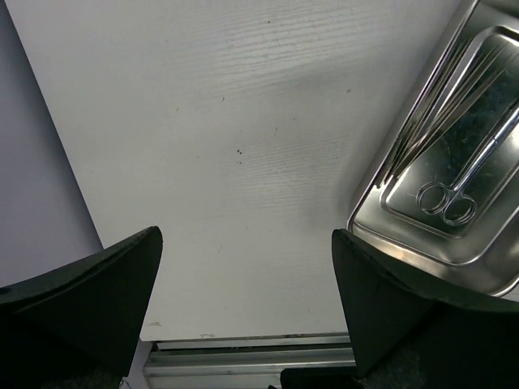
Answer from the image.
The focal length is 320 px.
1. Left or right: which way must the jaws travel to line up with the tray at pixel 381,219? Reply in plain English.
It's right for the tray at pixel 381,219.
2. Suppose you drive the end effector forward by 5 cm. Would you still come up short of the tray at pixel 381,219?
yes
